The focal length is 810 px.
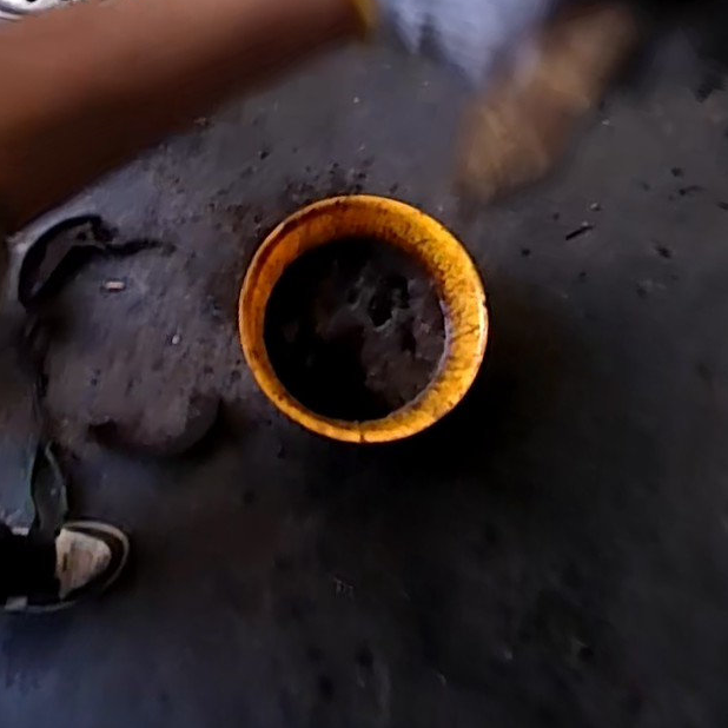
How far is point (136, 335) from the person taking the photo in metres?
1.247

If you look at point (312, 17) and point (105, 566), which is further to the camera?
point (105, 566)

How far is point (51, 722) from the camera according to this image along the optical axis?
1111 mm

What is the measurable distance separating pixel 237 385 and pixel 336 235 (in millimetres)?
277

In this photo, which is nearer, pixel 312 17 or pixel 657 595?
pixel 312 17

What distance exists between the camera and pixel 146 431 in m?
1.219

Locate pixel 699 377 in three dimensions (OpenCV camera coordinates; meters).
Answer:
(0.523, 0.009, 1.344)

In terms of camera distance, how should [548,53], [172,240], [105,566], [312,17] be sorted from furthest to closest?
[172,240], [105,566], [312,17], [548,53]

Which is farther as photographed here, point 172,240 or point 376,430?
point 172,240

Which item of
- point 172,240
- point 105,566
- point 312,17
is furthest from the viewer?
point 172,240

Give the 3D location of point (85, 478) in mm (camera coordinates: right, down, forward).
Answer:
(-400, 156, 1188)

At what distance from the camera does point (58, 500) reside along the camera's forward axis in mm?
1173

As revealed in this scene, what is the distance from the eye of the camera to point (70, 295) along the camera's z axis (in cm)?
122.8

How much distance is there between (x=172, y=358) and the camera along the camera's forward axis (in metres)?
1.256

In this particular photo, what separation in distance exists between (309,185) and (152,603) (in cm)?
67.1

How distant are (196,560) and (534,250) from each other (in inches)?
27.49

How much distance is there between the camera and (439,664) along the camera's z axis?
122.7 centimetres

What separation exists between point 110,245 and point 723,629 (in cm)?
107.6

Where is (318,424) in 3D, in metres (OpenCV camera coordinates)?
(-0.066, 0.075, 1.146)

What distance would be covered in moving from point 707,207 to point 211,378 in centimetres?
87.6

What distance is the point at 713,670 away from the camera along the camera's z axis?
129.1 centimetres

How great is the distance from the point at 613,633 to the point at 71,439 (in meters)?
0.820

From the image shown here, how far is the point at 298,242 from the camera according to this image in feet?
4.029
